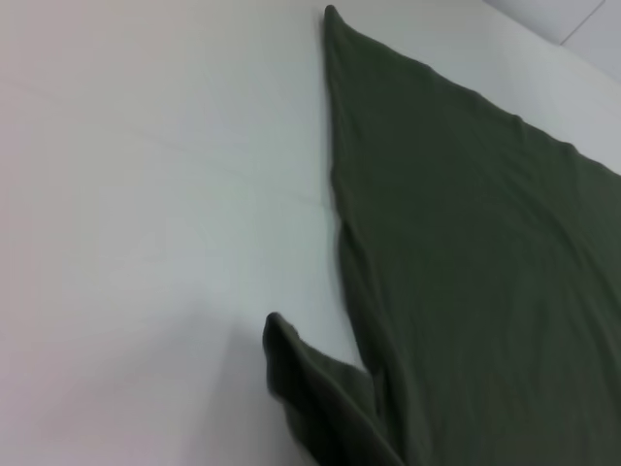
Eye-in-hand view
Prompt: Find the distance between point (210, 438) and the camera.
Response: 28.1 cm

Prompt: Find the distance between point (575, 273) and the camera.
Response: 55.6 cm

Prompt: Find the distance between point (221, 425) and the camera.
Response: 28.8 cm

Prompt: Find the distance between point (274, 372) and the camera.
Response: 31.5 cm

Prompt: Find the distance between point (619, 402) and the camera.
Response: 46.9 cm

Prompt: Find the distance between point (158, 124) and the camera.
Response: 38.5 cm

